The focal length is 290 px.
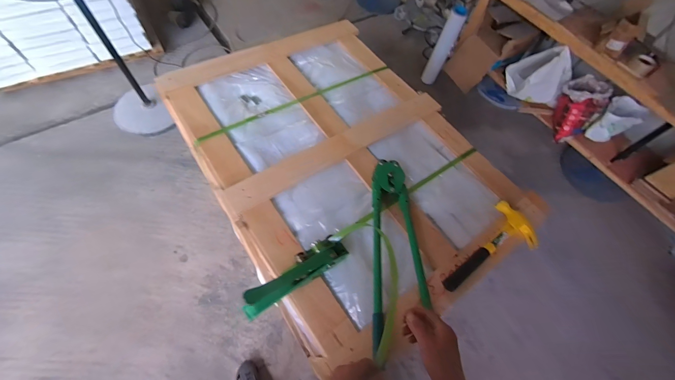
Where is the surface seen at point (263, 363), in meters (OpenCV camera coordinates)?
(-0.341, 0.798, 1.338)

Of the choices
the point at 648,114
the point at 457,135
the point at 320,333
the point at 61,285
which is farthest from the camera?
the point at 648,114

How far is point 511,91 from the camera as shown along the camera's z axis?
2.12m

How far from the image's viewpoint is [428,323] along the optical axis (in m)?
0.51

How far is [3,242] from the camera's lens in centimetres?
149.9

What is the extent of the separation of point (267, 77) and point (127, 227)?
1.19 metres

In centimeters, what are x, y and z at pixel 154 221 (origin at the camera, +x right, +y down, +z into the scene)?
(-99.6, 17.0, 158.7)

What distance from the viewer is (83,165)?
5.602 ft

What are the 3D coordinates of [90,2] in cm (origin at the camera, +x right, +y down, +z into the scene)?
(-114.3, -86.8, 134.9)

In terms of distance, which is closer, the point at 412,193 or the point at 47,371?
the point at 412,193

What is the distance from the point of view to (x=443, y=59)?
2.16m

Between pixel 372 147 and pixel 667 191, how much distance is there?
81.93 inches

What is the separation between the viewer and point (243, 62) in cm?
103.3

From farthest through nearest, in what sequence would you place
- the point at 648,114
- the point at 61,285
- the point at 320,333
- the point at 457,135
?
the point at 648,114
the point at 61,285
the point at 457,135
the point at 320,333

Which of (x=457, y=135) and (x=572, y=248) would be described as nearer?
(x=457, y=135)

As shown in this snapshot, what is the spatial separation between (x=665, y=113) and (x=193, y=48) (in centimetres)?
305.7

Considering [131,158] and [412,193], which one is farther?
[131,158]

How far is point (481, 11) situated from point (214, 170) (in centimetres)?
217.4

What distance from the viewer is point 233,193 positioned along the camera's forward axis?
748mm

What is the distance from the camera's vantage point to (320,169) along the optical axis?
33.34 inches

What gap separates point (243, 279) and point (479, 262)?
1.15 meters

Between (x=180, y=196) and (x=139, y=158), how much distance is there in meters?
0.38

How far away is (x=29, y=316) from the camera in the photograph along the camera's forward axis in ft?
4.51
